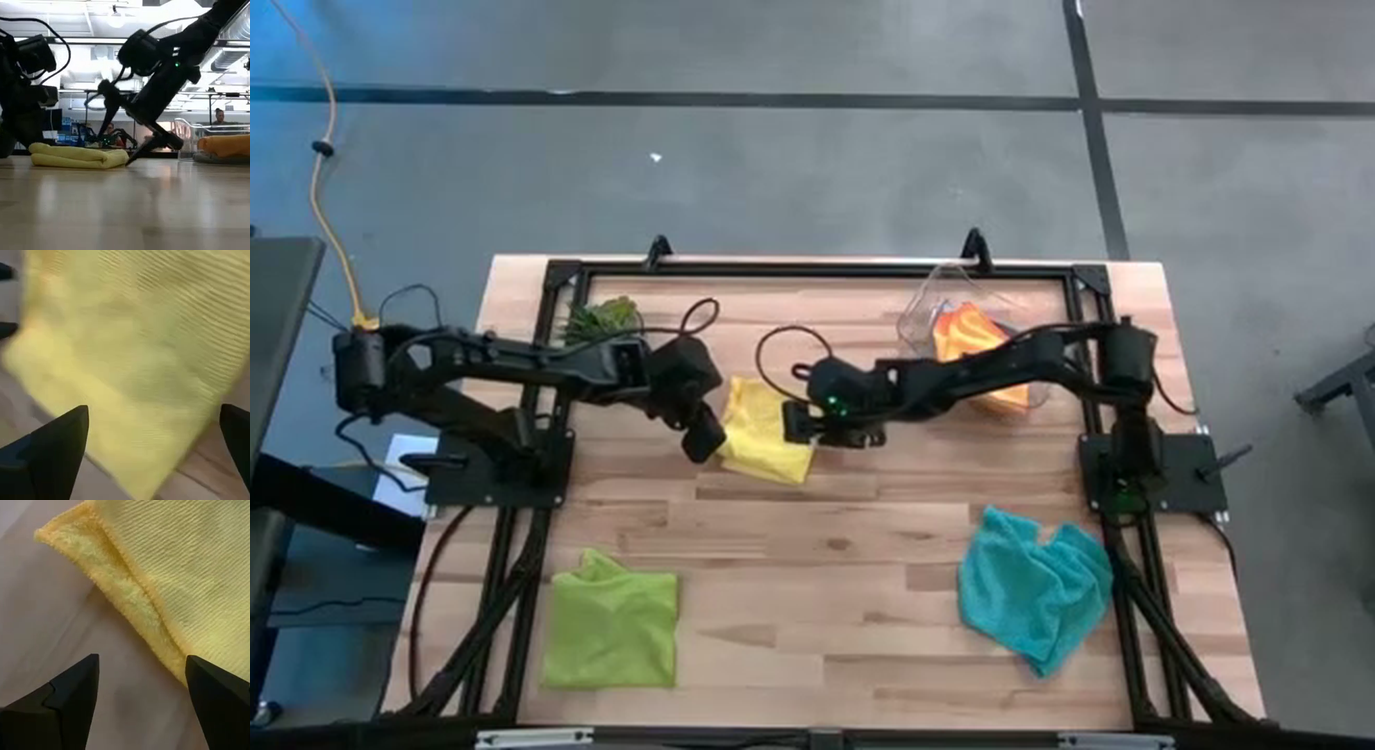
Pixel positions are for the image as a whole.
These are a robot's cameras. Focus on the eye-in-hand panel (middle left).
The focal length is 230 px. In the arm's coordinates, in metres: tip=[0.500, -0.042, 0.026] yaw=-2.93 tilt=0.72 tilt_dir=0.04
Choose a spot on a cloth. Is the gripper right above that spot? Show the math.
Cloth: pixel (145, 354)
Going straight down, the gripper lands at: (181, 401)
Error right in the picture ≈ -0.024 m
Error up in the picture ≈ 0.025 m
Picture right, in the arm's axes = (cos(yaw), sin(yaw)) = (cos(-2.93), sin(-2.93)) = (-0.978, -0.210)
Picture up, in the arm's axes = (-sin(yaw), cos(yaw)) = (0.210, -0.978)
Move = error right * picture right + error up * picture up = -0.024 * (-0.978, -0.210) + 0.025 * (0.210, -0.978) = (0.029, -0.019) m
New position = tip + move = (0.500, -0.042) + (0.029, -0.019) = (0.529, -0.061) m
Distance to move = sqrt(0.029^2 + (-0.019)^2) = 0.035 m
Lined up (within 0.02 m)? 0.035 >= 0.02, so no
